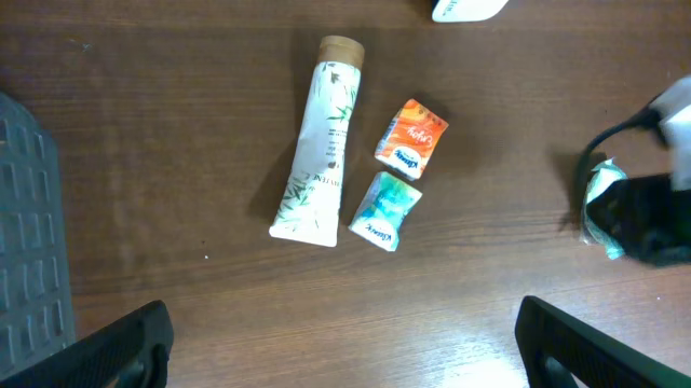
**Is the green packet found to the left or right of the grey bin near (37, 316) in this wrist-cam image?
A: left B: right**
B

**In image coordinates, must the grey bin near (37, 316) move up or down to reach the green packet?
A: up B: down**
A

